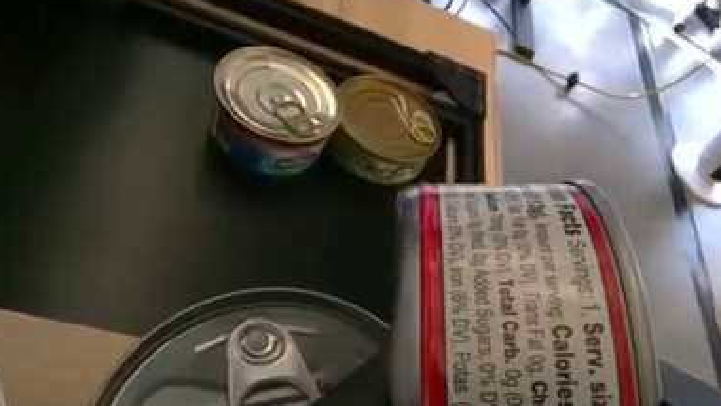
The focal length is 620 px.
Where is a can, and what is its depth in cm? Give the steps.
Location: (522, 357)
Endpoints: (391, 388), (659, 388)
Apparent size = 659 - 391 = 268 px
True size ≈ 3.4 cm
Depth = focal length × true size / apparent size = 620 × 3.4 / 268 = 7.9 cm
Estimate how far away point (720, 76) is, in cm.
292.6
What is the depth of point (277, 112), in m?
0.411
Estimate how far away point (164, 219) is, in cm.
37.8
